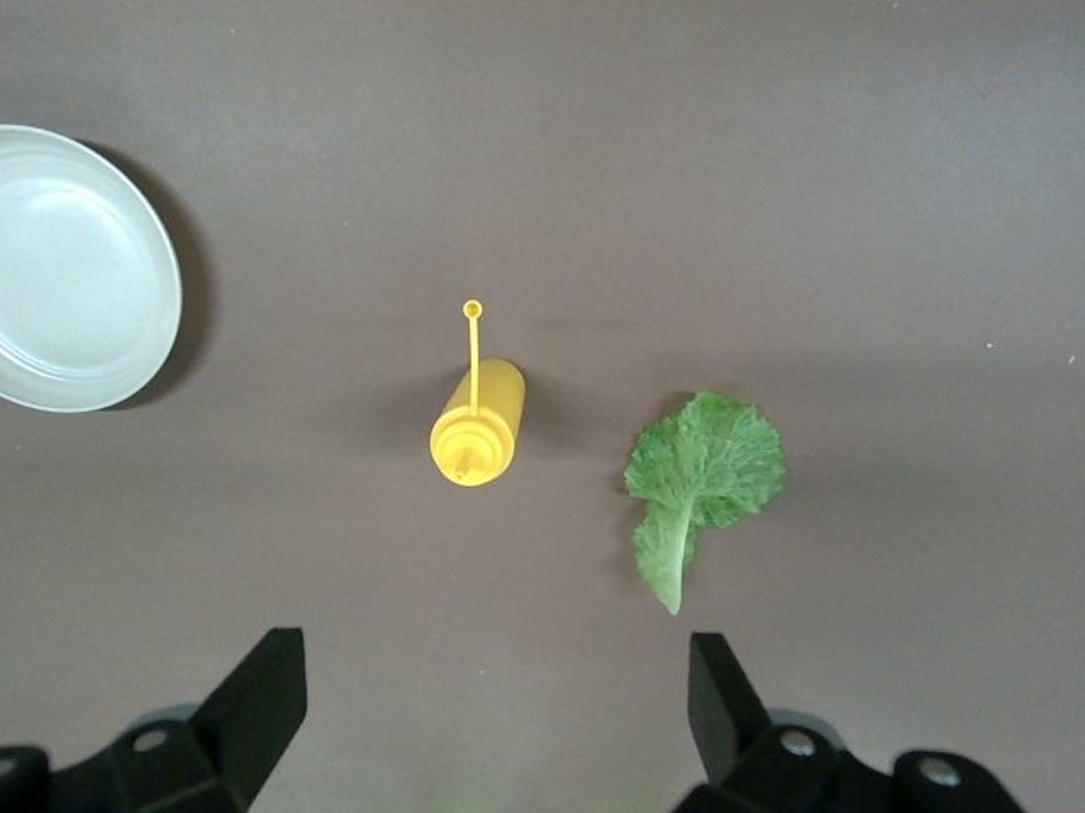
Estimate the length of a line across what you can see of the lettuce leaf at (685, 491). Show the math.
True size ≈ 14.3 cm
Opposite edges: (637, 549), (757, 408)
Size in pixels = √((757 - 637)² + (549 - 408)²) = 185 px
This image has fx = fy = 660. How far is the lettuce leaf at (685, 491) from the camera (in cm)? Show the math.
Distance = focal length × true size / size in pixels = 660 × 14.3 / 185 = 51.0 cm
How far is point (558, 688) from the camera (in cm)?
57.9
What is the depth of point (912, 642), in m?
0.563
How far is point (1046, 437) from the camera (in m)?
0.511
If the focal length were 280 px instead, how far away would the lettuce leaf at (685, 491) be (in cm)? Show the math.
Distance = focal length × true size / size in pixels = 280 × 14.3 / 185 = 21.6 cm
